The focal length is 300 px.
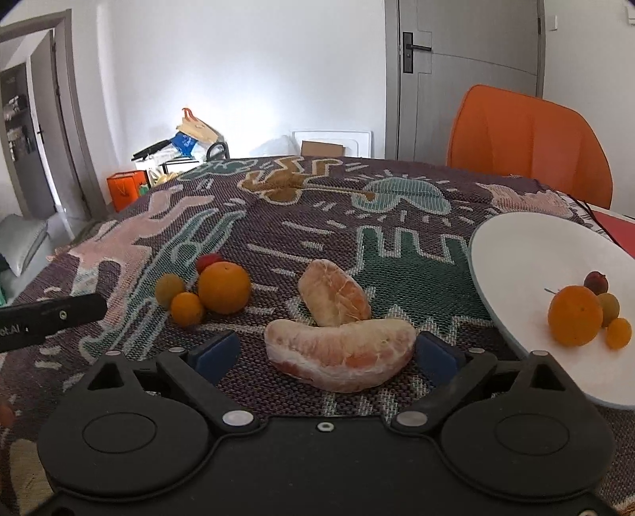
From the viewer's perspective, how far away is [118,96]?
5.377 feet

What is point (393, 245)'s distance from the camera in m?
0.248

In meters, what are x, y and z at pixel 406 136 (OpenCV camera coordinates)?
(0.436, -0.682, 1.463)

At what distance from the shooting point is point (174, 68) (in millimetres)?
1475

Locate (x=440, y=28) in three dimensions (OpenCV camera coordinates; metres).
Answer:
(0.579, -1.179, 1.063)

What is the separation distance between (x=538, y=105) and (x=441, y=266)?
680mm

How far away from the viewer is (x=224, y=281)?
186mm

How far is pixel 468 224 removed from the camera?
281mm

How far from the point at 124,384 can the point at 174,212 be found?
0.323 m

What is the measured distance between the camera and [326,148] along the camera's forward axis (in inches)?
61.85

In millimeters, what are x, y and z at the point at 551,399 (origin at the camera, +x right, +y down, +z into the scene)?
(56, 34, 52)

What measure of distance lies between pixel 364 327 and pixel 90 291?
251mm

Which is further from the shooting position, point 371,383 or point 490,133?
point 490,133

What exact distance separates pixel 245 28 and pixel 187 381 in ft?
6.158

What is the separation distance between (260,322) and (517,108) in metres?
0.749

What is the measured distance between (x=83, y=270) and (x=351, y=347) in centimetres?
29.4

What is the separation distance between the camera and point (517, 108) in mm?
542

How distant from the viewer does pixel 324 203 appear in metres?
0.326

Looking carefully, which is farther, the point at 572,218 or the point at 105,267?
the point at 572,218

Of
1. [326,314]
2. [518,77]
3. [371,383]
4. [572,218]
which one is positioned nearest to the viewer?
[371,383]

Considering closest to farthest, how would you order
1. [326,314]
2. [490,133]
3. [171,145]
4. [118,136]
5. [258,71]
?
[326,314] → [490,133] → [258,71] → [171,145] → [118,136]

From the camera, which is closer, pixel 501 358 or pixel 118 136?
pixel 501 358

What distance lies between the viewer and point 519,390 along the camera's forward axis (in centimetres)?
6.0
